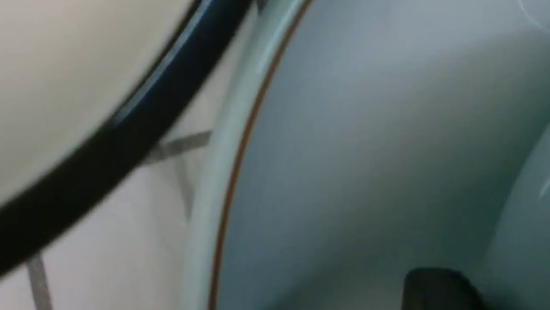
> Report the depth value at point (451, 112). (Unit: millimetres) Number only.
126
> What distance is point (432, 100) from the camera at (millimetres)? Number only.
123
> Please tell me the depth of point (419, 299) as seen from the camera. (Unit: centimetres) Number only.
11.2
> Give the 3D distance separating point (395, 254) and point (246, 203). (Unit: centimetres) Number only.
2.9
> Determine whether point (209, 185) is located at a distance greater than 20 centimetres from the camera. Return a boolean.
False
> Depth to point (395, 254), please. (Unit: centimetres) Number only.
12.4
